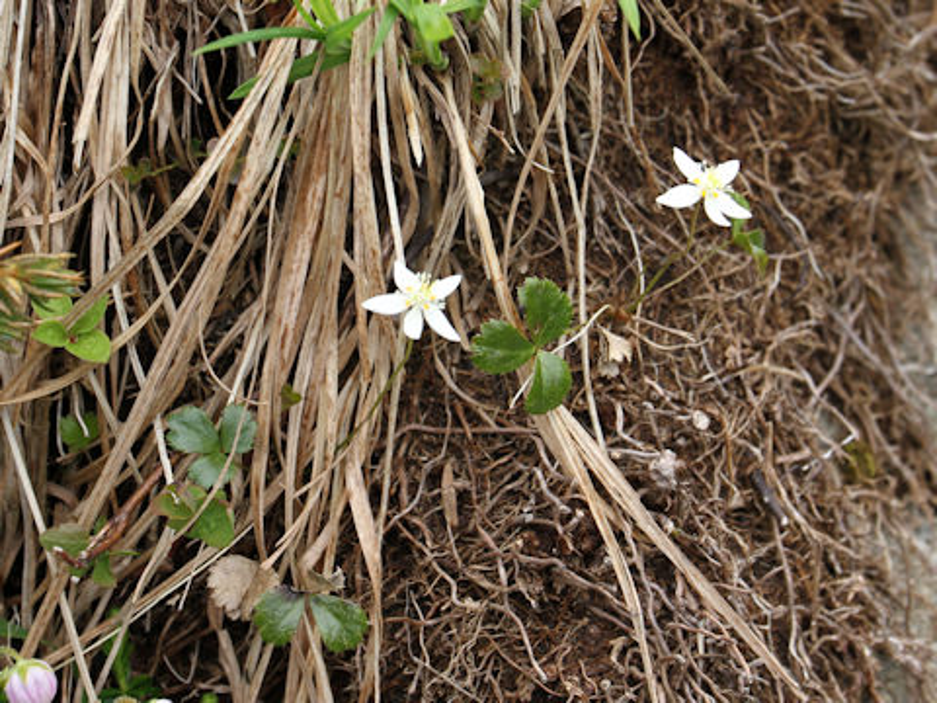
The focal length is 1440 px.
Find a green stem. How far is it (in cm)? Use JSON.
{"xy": [377, 399], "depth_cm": 20.6}
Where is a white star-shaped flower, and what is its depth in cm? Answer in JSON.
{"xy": [418, 301], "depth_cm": 20.2}
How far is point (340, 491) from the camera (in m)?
0.210
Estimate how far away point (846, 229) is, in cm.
26.4
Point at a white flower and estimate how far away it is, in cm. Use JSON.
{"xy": [705, 188], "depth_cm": 21.1}
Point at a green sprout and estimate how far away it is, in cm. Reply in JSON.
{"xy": [531, 344], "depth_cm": 20.4}
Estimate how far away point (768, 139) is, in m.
0.253
